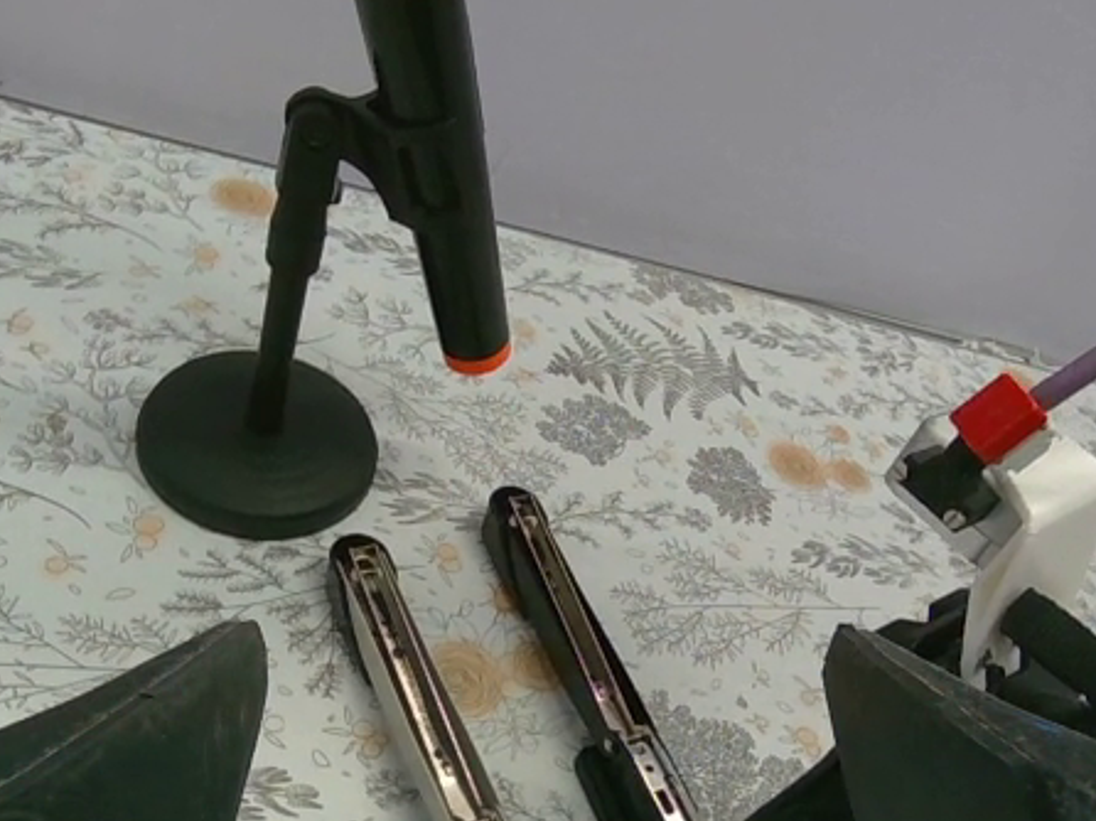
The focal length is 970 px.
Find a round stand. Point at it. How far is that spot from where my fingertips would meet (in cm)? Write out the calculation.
Where the fingertips would meet: pixel (546, 649), depth ≈ 14.9 cm
Round stand: pixel (244, 485), depth ≈ 44.7 cm
Forward = object depth − fingertip depth = 44.7 − 14.9 = 29.8 cm
Right of the fingertips ≈ -14.3 cm
Down from the fingertips ≈ -4.0 cm
Distance = √(forward² + right² + down²) = √(29.8² + (-14.3)² + (-4.0)²) = 33.3 cm
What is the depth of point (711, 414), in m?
0.62
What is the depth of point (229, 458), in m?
0.45
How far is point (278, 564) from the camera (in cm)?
44.4
